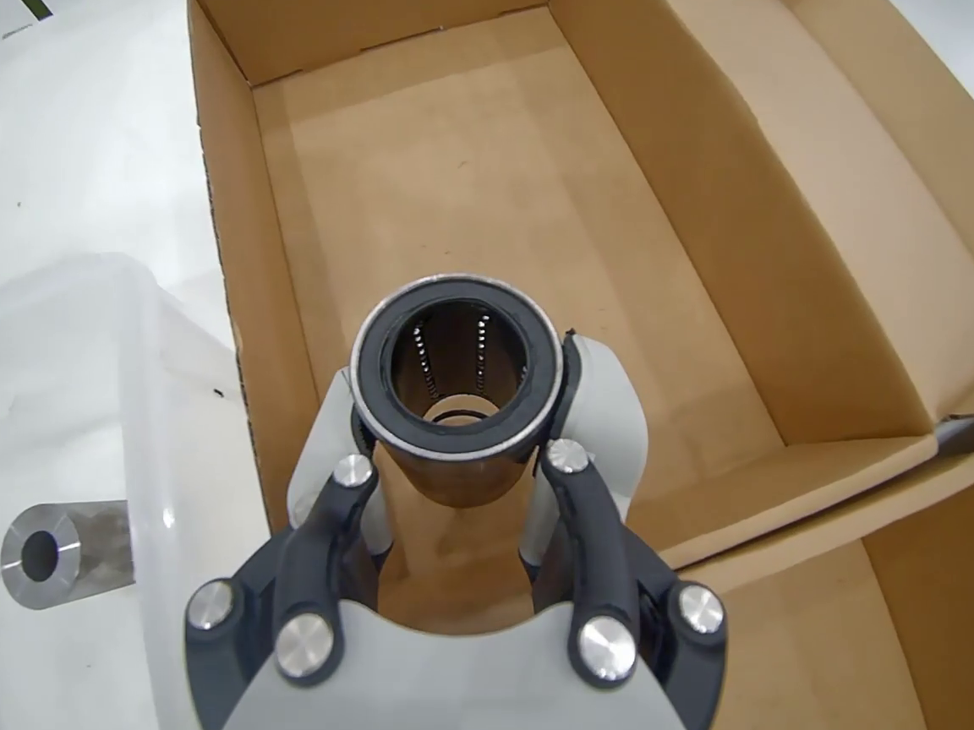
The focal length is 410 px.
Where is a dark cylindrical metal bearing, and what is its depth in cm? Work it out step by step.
Position in the image: (453, 446)
Edges: (383, 444), (546, 315)
Apparent size = √((546 − 383)² + (444 − 315)²) = 208 px
Real size ≈ 5.3 cm
Depth = focal length × real size / apparent size = 410 × 5.3 / 208 = 10.4 cm
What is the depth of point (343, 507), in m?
0.08
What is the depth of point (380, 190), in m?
0.22
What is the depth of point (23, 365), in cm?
14.0
